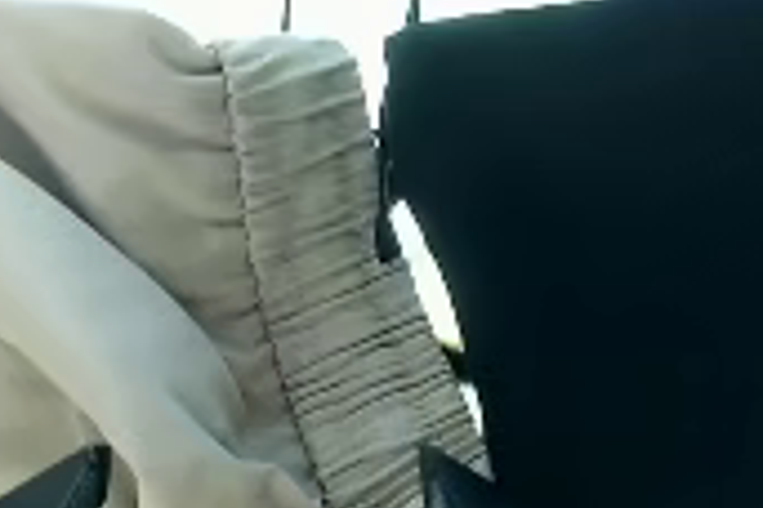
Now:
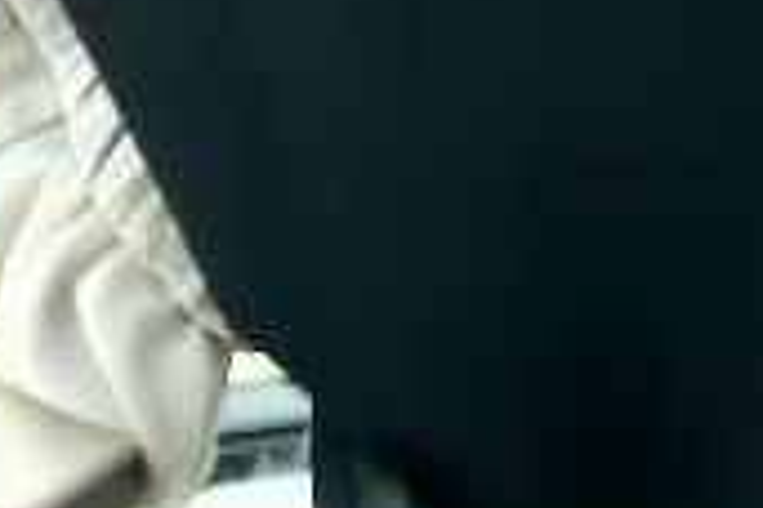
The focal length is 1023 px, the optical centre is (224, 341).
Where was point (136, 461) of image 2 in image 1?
on the gripper
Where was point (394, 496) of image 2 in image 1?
on the gripper
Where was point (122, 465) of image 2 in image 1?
on the gripper
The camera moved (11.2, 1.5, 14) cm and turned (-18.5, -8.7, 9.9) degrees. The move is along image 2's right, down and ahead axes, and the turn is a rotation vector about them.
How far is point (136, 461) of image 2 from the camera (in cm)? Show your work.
In image 1: it moves with the camera, so can't triangulate
Depth by eye: about 15.7 cm
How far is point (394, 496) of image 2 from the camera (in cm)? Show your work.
In image 1: it moves with the camera, so can't triangulate
Depth by eye: about 14.6 cm
